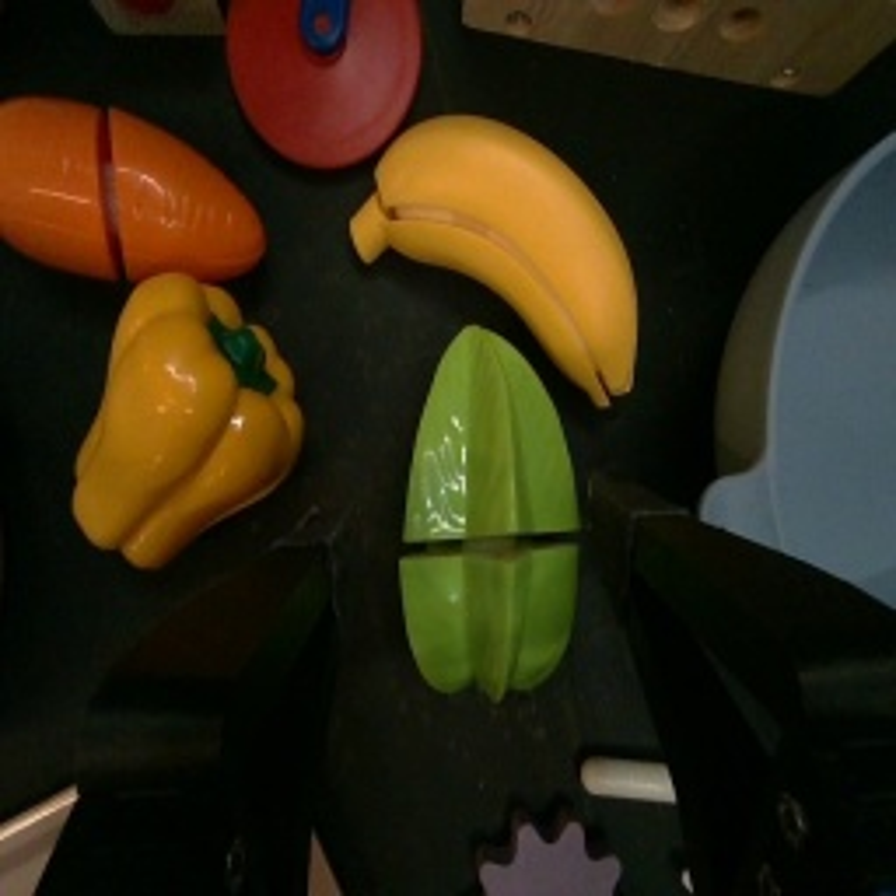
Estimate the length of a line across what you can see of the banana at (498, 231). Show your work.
Actual size ≈ 7.7 cm
Edge pixels: (383, 161), (634, 315)
Size in the image = √((634 - 383)² + (315 - 161)²) = 294 px
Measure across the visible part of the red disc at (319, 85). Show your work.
Actual size ≈ 5.5 cm
Edge pixels: (232, 85), (418, 85)
Size in the image = 418 - 232 = 186 px
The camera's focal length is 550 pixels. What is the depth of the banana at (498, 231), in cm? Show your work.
Distance from the camera = focal length · actual size / size in the image = 550 · 7.7 / 294 = 14.4 cm
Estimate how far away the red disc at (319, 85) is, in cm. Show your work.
Distance from the camera = focal length · actual size / size in the image = 550 · 5.5 / 186 = 16.3 cm
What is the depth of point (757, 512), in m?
0.13
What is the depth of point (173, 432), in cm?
12.2
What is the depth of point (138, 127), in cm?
14.2
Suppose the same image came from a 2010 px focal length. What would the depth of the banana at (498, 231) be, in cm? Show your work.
Distance from the camera = focal length · actual size / size in the image = 2010 · 7.7 / 294 = 52.6 cm
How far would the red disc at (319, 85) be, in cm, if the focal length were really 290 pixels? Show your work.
Distance from the camera = focal length · actual size / size in the image = 290 · 5.5 / 186 = 8.6 cm
